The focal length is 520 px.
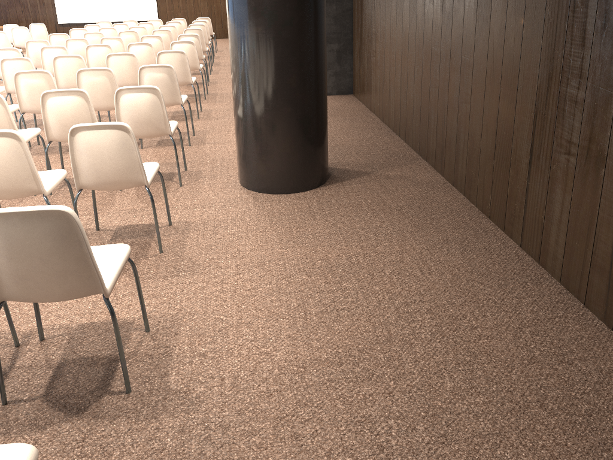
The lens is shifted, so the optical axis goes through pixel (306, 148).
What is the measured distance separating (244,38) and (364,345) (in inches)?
96.2

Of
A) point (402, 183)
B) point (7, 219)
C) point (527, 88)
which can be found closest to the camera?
point (7, 219)

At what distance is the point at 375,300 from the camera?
282 centimetres

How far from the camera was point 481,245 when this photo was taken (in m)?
3.37

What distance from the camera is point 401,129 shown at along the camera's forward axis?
567cm

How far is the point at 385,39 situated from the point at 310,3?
2319 mm

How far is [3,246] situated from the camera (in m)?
1.91

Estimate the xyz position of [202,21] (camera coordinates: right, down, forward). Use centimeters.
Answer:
(-242, -295, 1215)

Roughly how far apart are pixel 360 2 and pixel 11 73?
4483mm

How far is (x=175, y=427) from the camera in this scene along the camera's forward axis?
80.3 inches

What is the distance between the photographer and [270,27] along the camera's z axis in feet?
12.7

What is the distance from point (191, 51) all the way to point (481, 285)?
19.3ft

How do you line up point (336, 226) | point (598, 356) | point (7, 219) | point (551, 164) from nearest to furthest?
point (7, 219) < point (598, 356) < point (551, 164) < point (336, 226)

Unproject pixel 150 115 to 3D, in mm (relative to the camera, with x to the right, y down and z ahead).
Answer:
(-1264, -272, 4253)

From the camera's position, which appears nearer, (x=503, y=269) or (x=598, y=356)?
(x=598, y=356)

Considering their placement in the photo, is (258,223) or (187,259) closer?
(187,259)

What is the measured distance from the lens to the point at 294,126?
4.13 m

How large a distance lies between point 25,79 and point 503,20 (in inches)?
174

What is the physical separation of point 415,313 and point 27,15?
1701 centimetres

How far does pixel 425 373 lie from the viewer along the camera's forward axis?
2.29m

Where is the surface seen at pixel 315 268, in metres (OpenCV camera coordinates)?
(0.06, 0.72, 3.16)

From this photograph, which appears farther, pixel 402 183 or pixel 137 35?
pixel 137 35

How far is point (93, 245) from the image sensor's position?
3.52 metres
